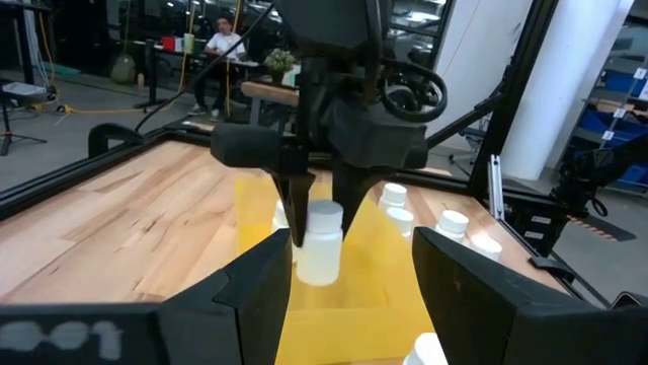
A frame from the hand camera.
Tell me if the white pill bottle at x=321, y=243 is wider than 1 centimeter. yes
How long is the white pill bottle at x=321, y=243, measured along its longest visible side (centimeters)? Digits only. 7.7
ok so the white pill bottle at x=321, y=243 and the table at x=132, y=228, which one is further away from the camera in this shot table
